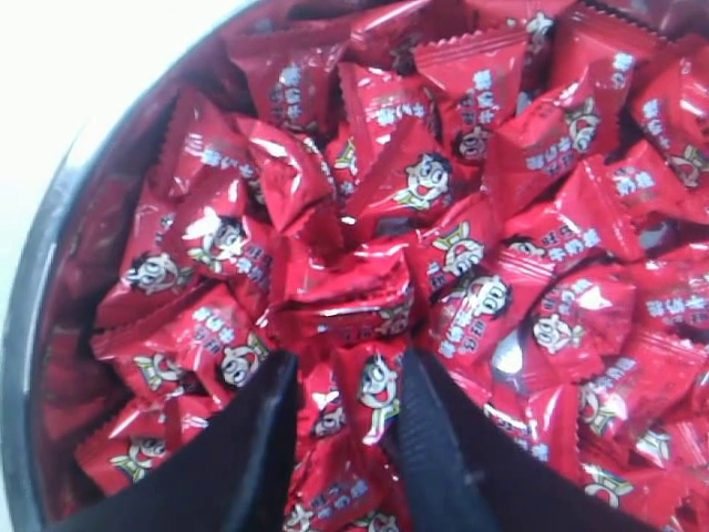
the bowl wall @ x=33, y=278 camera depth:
13 cm
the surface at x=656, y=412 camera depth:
14 cm
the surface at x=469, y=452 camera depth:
8 cm
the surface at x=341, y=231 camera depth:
15 cm
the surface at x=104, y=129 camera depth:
14 cm
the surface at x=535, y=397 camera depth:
15 cm
